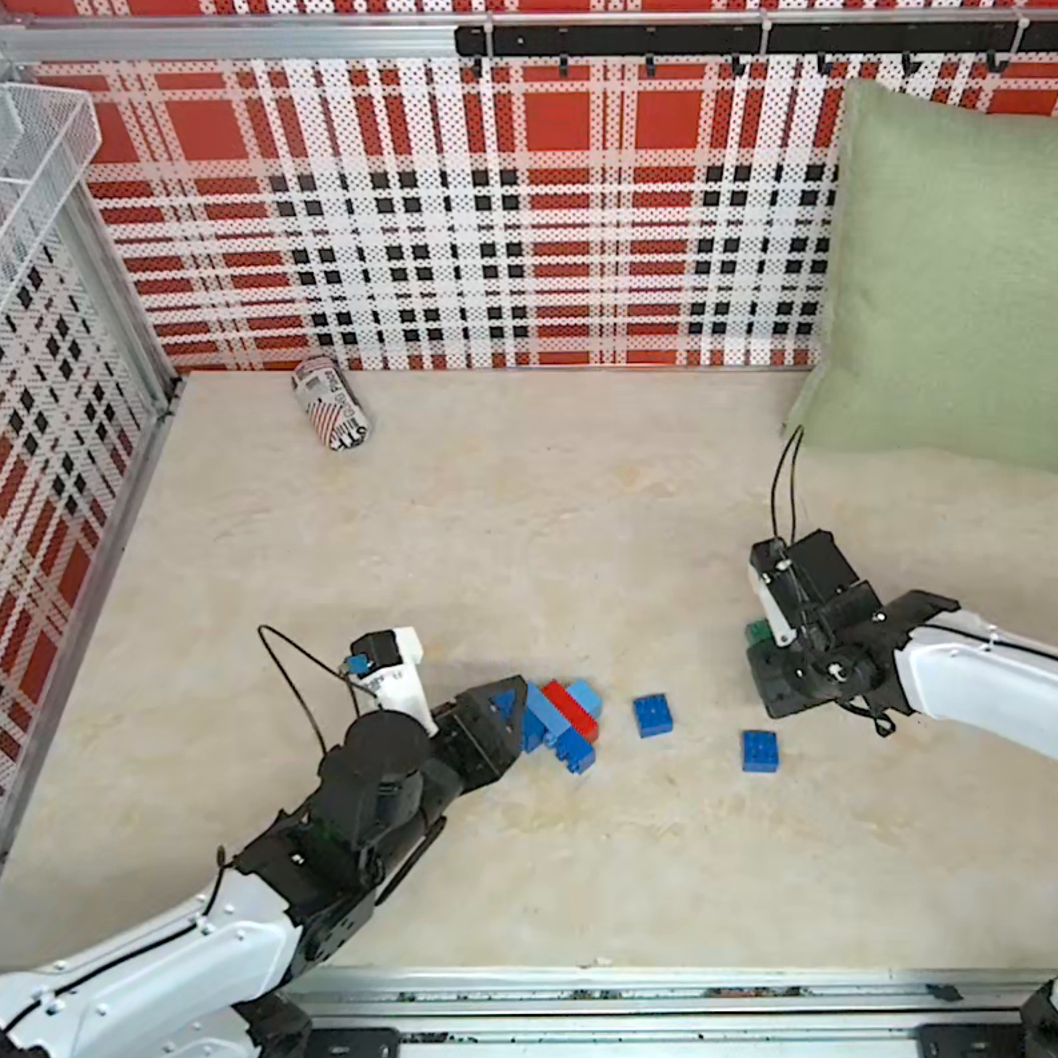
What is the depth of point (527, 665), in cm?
97.4
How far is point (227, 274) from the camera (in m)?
1.16
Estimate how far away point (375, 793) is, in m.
0.64
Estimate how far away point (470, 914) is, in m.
0.84
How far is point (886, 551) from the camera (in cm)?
107.3
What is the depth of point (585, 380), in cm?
125.8
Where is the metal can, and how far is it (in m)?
(324, 390), 1.185 m
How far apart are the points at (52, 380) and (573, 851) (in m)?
0.73
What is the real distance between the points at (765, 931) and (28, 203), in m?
0.86
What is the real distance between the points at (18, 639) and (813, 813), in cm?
79.4
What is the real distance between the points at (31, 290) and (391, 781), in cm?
70.4
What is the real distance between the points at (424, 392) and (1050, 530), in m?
0.77
